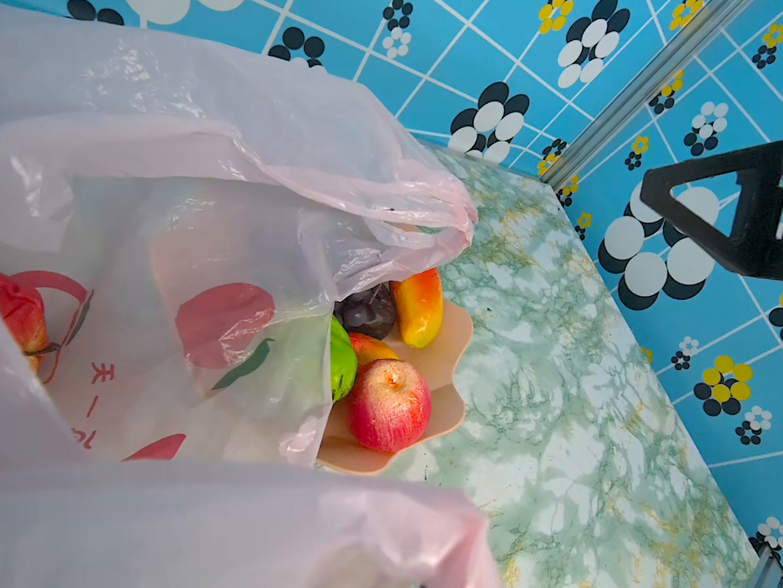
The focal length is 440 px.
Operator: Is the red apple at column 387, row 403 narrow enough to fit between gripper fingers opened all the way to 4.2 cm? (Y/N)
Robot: N
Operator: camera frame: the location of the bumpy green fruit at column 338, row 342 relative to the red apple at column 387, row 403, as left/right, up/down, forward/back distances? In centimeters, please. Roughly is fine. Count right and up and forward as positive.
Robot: -3, +4, -1
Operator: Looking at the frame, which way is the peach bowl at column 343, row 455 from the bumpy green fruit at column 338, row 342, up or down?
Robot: down
